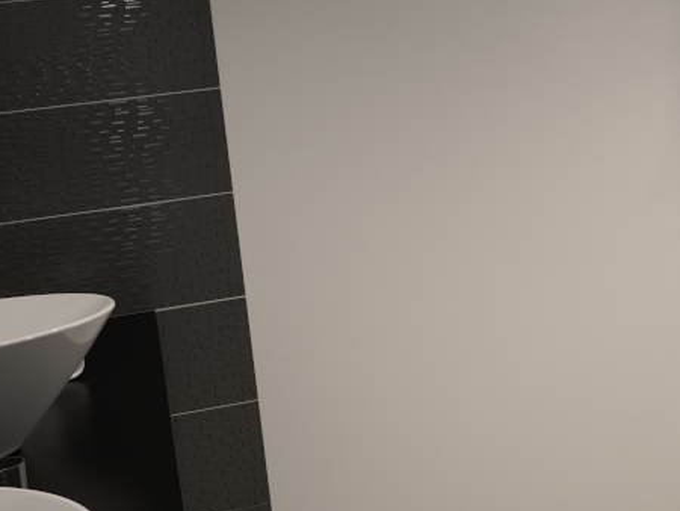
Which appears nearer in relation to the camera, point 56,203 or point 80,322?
point 80,322

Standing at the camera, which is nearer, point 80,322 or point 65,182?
point 80,322

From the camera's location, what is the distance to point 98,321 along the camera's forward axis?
7.38 feet

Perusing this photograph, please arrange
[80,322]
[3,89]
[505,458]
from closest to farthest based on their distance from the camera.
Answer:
[80,322] → [3,89] → [505,458]

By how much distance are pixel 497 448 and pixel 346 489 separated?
43 centimetres

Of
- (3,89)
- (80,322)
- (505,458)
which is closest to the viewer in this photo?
(80,322)

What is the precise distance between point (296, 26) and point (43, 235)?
2.78ft

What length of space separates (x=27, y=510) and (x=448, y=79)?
2621mm

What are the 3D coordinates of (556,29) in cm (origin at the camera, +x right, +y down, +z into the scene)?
(61, -64, 373)

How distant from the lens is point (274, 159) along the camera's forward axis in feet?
12.0

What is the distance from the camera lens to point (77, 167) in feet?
11.7

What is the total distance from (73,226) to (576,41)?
4.79ft

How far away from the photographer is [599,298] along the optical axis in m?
3.84

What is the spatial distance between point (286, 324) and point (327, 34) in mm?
791

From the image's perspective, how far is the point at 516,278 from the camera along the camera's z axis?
12.4 ft

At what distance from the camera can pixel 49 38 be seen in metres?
3.52

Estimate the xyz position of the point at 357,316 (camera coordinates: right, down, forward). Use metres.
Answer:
(0.05, 0.16, 3.73)

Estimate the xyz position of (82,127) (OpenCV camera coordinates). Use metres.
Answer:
(-0.66, -0.33, 3.56)

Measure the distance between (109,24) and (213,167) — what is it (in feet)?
1.50

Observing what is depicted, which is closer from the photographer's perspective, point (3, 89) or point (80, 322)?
point (80, 322)

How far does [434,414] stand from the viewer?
149 inches

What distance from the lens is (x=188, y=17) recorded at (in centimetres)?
357

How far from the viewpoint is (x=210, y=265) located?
3.65 meters
